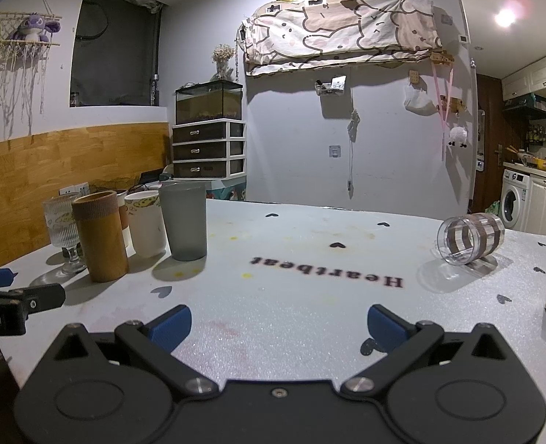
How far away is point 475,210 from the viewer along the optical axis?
259.5 centimetres

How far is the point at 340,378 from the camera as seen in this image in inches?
7.15

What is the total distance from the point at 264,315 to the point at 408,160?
1.079 m

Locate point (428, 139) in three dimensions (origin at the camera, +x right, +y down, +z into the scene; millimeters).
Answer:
(671, -370, 1015)

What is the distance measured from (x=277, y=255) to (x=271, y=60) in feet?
3.642

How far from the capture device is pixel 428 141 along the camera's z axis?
101.5cm

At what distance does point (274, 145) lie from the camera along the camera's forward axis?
51.97 inches

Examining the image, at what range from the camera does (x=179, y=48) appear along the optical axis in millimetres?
1369

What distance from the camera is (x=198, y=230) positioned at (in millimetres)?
396

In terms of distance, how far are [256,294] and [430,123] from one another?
3.622 ft

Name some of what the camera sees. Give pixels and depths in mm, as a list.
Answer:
- striped cup (470, 239): 337 mm

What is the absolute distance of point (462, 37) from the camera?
790 millimetres

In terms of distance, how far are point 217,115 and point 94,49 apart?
2.732ft

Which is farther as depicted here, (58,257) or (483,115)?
(483,115)

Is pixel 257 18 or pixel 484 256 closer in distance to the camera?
pixel 484 256

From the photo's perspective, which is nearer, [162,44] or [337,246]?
[337,246]

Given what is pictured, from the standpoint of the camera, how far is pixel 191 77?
4.552 feet

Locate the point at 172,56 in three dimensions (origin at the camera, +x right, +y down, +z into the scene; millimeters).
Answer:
(-627, -1038, 1397)
